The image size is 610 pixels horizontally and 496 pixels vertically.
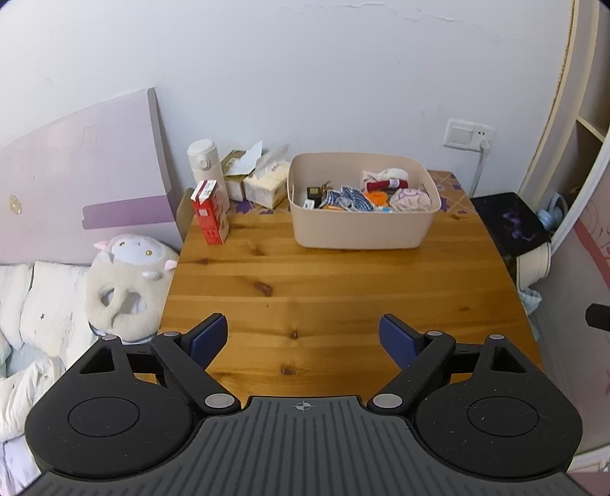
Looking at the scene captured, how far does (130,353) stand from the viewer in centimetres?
8.0

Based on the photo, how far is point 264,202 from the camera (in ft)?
2.141

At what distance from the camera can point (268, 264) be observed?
1.857 feet

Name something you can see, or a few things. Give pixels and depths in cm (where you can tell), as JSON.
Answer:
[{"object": "white bottle", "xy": [207, 168], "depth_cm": 54.3}, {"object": "wooden tabletop", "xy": [342, 290], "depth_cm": 52.4}, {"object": "red carton", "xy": [210, 218], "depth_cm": 53.7}, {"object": "plush toy", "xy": [129, 282]}, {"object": "beige bin", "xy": [362, 225], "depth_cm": 49.6}, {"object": "striped cloth", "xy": [348, 198], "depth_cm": 52.1}]

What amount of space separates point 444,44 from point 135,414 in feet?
2.661

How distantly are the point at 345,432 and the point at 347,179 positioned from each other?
63.6 centimetres

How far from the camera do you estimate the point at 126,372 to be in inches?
2.64

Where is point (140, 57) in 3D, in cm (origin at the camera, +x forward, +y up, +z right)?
(48.4, 49.8, -40.8)

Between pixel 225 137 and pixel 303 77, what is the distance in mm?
257

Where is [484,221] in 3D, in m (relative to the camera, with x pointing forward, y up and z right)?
(0.700, 0.107, 0.519)

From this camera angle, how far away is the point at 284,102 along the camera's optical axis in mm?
627

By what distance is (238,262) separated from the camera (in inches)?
22.45

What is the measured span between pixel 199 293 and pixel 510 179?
97.1 centimetres

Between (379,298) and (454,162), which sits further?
(454,162)

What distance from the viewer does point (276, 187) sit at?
63.7cm

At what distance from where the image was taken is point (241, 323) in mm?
480

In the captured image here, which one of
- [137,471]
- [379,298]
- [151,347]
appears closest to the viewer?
[137,471]

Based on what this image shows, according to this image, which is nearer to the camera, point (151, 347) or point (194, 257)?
point (151, 347)
